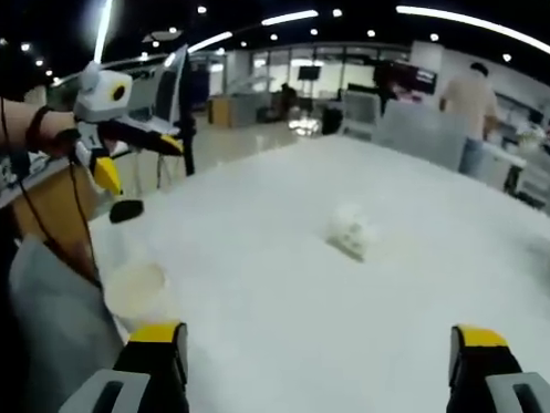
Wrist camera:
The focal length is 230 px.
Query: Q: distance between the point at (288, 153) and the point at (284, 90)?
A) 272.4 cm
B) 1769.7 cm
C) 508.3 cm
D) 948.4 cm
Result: C) 508.3 cm
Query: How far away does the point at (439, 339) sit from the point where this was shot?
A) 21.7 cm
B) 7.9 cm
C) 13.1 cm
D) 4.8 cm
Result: A) 21.7 cm
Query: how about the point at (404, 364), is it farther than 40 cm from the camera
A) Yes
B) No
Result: B) No
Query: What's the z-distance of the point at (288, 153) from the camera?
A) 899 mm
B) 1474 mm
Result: A) 899 mm
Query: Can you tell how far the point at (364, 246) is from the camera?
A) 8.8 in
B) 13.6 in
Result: B) 13.6 in
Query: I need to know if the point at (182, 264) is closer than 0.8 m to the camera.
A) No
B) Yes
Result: B) Yes
